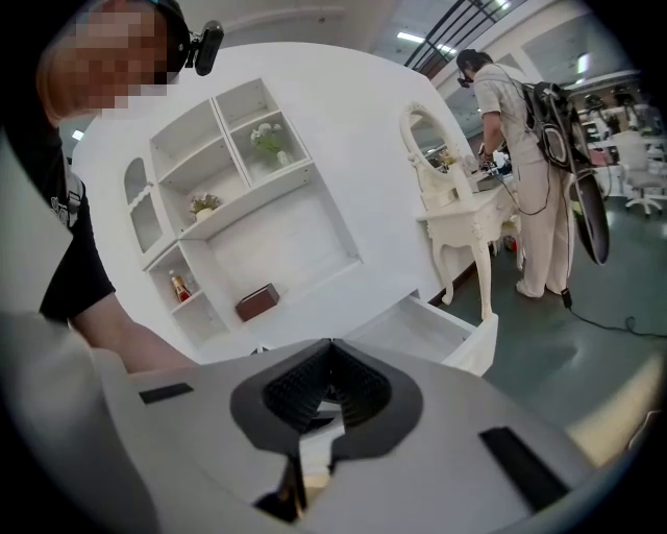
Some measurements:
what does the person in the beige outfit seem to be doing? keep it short handling something at the dressing table
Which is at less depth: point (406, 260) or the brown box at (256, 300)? The brown box at (256, 300)
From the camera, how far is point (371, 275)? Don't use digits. Seventy-four centimetres
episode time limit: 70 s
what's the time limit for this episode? 70 s
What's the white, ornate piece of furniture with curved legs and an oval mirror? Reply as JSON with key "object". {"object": "vanity table"}
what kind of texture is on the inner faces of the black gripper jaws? small raised bumps in a grid
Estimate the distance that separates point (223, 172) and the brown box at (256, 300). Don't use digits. Seventy-five centimetres
